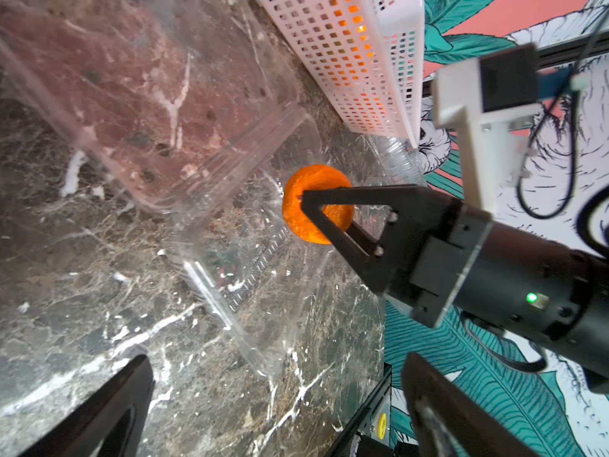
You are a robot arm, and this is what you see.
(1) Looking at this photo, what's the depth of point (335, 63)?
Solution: 0.291 m.
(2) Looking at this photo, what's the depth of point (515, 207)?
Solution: 0.658 m.
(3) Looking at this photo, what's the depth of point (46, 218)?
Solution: 0.113 m.
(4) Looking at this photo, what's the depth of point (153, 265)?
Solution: 0.162 m.
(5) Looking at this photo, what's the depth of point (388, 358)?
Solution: 0.763 m.
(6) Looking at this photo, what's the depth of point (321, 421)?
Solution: 0.387 m.
